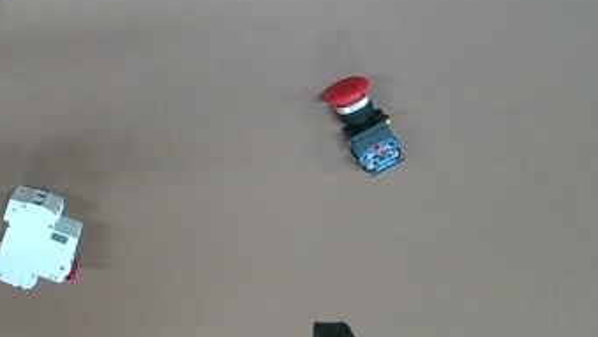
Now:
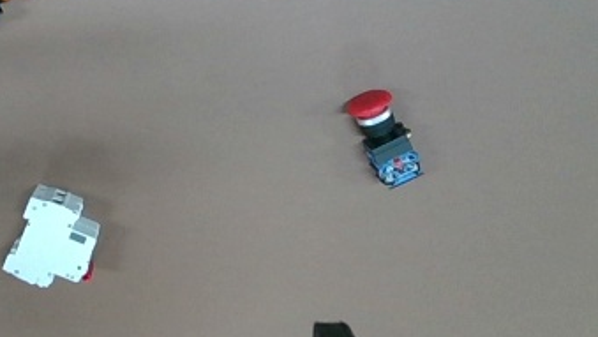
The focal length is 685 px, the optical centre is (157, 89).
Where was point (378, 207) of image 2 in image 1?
[360, 195]
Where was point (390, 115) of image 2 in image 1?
[369, 102]
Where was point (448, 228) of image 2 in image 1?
[433, 213]
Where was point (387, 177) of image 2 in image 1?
[368, 164]
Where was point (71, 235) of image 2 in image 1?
[52, 236]
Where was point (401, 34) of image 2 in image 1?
[376, 20]
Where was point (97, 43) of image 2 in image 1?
[71, 41]
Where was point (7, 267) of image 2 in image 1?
out of view
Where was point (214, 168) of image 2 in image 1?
[194, 162]
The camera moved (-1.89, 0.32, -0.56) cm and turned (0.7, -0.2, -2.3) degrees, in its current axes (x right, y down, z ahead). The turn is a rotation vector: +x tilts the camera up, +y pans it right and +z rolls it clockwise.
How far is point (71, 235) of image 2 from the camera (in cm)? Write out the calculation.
Match in image 1: (52, 236)
Lens distortion: small
Without the rotation = (52, 236) rotated by (-0.7, 0.2, 2.3) degrees = (48, 240)
Shift in x = 48 − 71 = -23 px
Pixels from centre = 48 − 157 = -109 px
Depth = (focal length × move right − pixels from centre × move ahead) ÷ shift = (685 × (-1.89) − (-109) × (-0.56)) ÷ (-23) = (-1294.65 − 61.04) ÷ (-23) = -1355.69 ÷ (-23) = 58.9 cm
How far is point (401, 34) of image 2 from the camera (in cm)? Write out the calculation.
Match in image 1: (376, 20)
Lens distortion: small
Without the rotation = (376, 20) rotated by (-0.7, 0.2, 2.3) degrees = (381, 37)
Shift in x = 381 − 401 = -20 px
Pixels from centre = 381 − 157 = 224 px
Depth = (focal length × move right − pixels from centre × move ahead) ÷ shift = (685 × (-1.89) − 224 × (-0.56)) ÷ (-20) = (-1294.65 − (-125.44)) ÷ (-20) = -1169.21 ÷ (-20) = 58.5 cm
